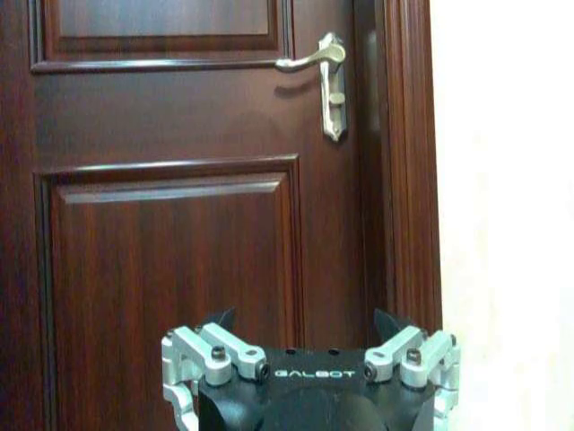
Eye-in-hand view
<question>When you look at this picture and think about how far things are from the camera, which would you say is nearer, the point at x=429, y=212 or the point at x=73, y=401?</question>
<answer>the point at x=429, y=212</answer>
<question>When you look at this picture and think about how far things are from the camera, which would you say is nearer, the point at x=173, y=270 or the point at x=413, y=56?</question>
<answer>the point at x=413, y=56</answer>
<question>What's the distance from my viewpoint to the point at x=544, y=61? (Unit: centimeters) A rough figure will do.</question>
<answer>approximately 47 centimetres</answer>
<question>Depth reading at the point at x=467, y=224? (Unit: centimeters) A rough figure will do.</question>
<answer>approximately 45 centimetres</answer>
<question>Checking: how far is the point at x=456, y=28 from my camera right now? (Unit: centimeters) A rough figure will do.</question>
<answer>approximately 46 centimetres</answer>
<question>distance the point at x=73, y=401 and the point at x=413, y=56
(Unit: centimeters) A rough figure will do.</question>
<answer>approximately 70 centimetres</answer>
<question>Find the real distance, not the image one, between the point at x=173, y=270 and the point at x=429, y=212. (Unit: centimeters) A rough figure will do.</question>
<answer>approximately 43 centimetres</answer>
